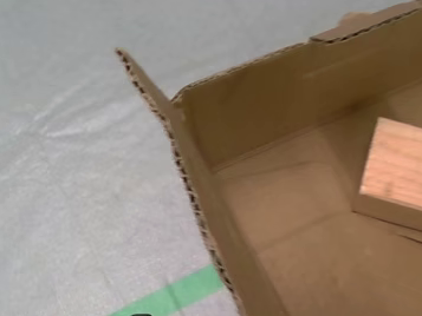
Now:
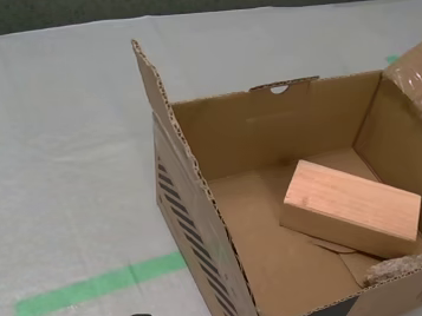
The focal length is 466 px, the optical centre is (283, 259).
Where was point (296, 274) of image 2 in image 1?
[375, 281]
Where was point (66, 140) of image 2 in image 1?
[63, 101]
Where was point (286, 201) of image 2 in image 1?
[363, 190]
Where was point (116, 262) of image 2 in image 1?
[150, 282]
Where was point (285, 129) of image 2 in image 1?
[358, 72]
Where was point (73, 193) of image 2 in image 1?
[84, 185]
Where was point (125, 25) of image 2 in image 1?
out of view
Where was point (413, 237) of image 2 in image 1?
out of view
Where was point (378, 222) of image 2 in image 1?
out of view
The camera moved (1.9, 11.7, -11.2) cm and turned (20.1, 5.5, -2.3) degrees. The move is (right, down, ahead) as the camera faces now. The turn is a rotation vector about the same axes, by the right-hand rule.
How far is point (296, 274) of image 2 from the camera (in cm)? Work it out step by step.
Match in image 1: (375, 281)
Lens distortion: small
Corrected for the turn = (375, 281) rotated by (-20.1, -5.5, 2.3) degrees = (330, 456)
Disparity in y = 456 - 274 = 182 px
Pixels from centre = 456 - 259 = 197 px
Depth = (focal length * move down - pixels from centre * move ahead) / disparity = (466 * 11.7 - 197 * (-11.2)) / 182 = (5452.2 - (-2206.4)) / 182 = 7658.6 / 182 = 42.1 cm
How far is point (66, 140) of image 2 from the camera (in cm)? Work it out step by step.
Match in image 1: (63, 101)
Lens distortion: small
Corrected for the turn = (63, 101) rotated by (-20.1, -5.5, 2.3) degrees = (23, 257)
Disparity in y = 257 - 140 = 117 px
Pixels from centre = 257 - 259 = -2 px
Depth = (focal length * move down - pixels from centre * move ahead) / disparity = (466 * 11.7 - (-2) * (-11.2)) / 117 = (5452.2 - 22.4) / 117 = 5429.8 / 117 = 46.4 cm
